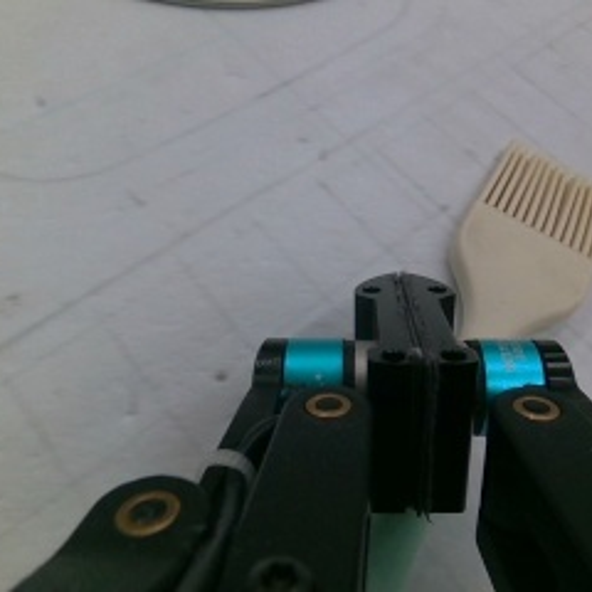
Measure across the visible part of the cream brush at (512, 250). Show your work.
True size: about 3.5 cm
Endpoints: (459, 224), (589, 289)
Apparent size = sqrt((589 - 459)^2 + (289 - 224)^2) = 145 px
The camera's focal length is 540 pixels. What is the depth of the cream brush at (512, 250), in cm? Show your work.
Depth = focal length * true size / apparent size = 540 * 3.5 / 145 = 13.0 cm
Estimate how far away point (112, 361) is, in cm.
10.5
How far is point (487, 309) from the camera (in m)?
0.11
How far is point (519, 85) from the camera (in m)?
0.16
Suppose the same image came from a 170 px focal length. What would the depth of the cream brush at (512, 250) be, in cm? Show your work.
Depth = focal length * true size / apparent size = 170 * 3.5 / 145 = 4.1 cm
